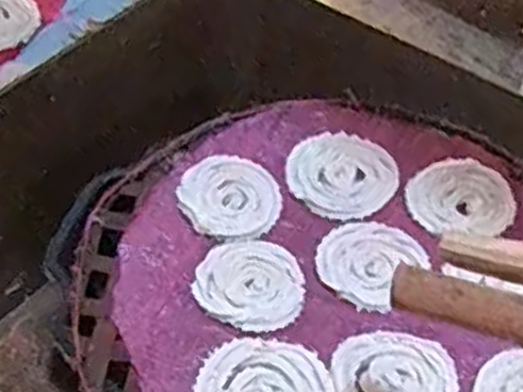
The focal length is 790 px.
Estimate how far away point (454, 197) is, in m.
0.599
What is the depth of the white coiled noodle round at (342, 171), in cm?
61.6
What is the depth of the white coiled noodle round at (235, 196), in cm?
59.6
